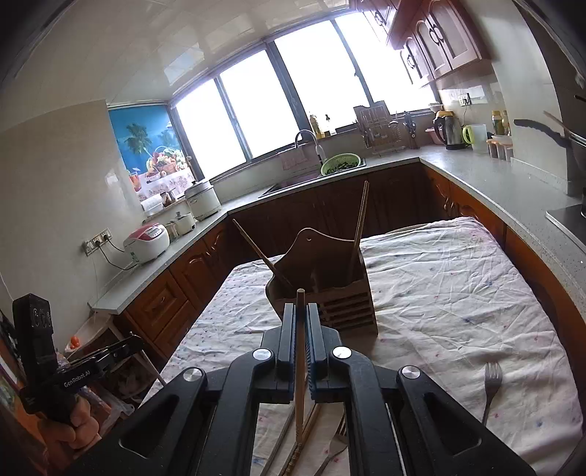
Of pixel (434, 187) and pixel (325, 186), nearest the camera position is pixel (434, 187).
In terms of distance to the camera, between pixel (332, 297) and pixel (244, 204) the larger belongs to pixel (244, 204).
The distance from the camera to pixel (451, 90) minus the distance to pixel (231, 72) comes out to -613 mm.
